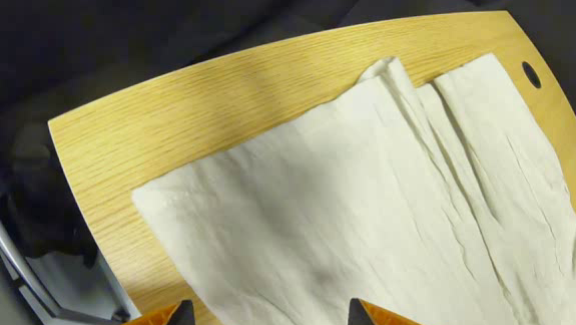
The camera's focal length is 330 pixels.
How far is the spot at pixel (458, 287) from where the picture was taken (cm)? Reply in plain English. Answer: The spot at pixel (458, 287) lies at roughly 24.3 cm from the camera.
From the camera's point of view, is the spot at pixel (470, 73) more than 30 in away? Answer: nope
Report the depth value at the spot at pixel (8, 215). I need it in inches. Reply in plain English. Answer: Relative to the camera, the spot at pixel (8, 215) sits at a depth of 16.1 in.
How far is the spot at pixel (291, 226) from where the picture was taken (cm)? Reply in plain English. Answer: From the lens, the spot at pixel (291, 226) is about 21.2 cm away.
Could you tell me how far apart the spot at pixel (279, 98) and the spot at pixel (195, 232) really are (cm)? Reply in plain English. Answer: Taking depth into account, the spot at pixel (279, 98) and the spot at pixel (195, 232) are 12.8 cm apart.
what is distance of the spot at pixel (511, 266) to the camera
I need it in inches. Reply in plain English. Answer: The camera is separated from the spot at pixel (511, 266) by 11.0 in.
